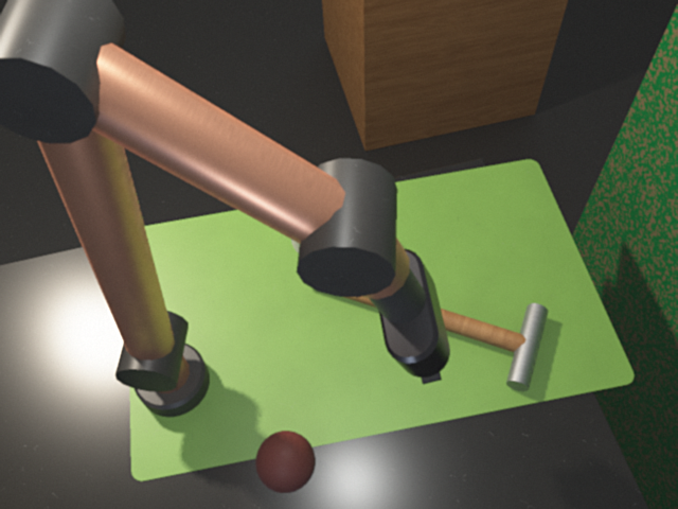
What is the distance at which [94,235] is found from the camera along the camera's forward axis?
1.648 ft

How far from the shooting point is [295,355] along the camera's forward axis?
84.5cm

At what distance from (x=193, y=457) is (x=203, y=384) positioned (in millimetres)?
85

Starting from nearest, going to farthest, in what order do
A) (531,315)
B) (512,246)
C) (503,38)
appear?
(531,315), (512,246), (503,38)

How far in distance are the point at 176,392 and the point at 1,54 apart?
518 mm

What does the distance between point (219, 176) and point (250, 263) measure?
0.517 m

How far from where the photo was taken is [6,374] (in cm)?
84.7

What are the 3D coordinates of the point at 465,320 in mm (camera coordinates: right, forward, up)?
(158, 833, -83)

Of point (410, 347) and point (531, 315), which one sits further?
point (531, 315)

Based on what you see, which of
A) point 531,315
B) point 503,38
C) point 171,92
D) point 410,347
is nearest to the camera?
point 171,92

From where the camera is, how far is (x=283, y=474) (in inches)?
27.87

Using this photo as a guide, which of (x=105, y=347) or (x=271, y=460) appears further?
(x=105, y=347)

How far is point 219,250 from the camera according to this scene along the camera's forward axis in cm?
93.4

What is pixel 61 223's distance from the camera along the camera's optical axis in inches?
76.96

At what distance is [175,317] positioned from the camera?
742 millimetres

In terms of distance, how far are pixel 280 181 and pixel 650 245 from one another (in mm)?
813

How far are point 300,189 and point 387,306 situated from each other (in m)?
0.157

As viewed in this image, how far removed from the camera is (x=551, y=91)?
2.158 m

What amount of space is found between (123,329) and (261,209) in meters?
0.290

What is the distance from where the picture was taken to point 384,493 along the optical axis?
2.465 ft

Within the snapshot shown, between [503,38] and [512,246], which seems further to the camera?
[503,38]

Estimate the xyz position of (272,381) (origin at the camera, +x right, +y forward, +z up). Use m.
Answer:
(-0.082, 0.828, -0.157)

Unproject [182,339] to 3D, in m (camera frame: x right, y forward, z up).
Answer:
(-0.175, 0.746, -0.095)
